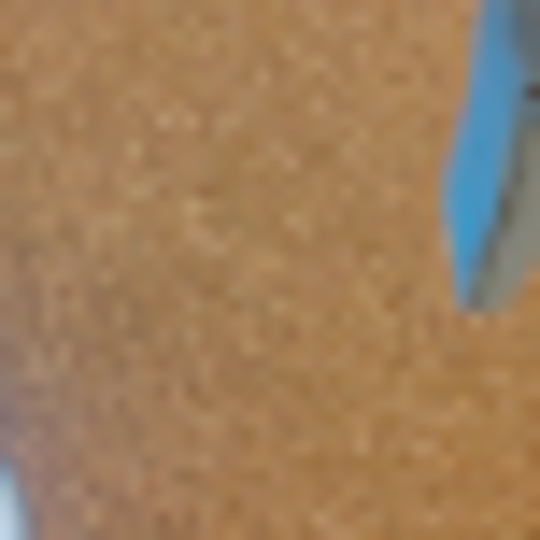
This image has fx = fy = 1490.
### Estimate depth: the point at (461,405). I need it in inches. Digits only.
15.8

### Estimate depth: the point at (348,35). I need it in inches. Digits only.
19.2

### Estimate depth: the point at (291,220). I need it in inches. Digits only.
16.7

### Estimate depth: the point at (405,234). I need it in inches. Digits only.
17.1

### Estimate depth: the point at (220,504). I need it in inches. Digits only.
14.0

### Estimate depth: the point at (234,135). I need it in inches. Digits only.
17.3

### What's the distance from my viewpoint to the point at (362,490), in inches? Digits only.
14.7

### Distance of the point at (348,35) relative to the point at (461,405), in inches? Digits only.
5.7

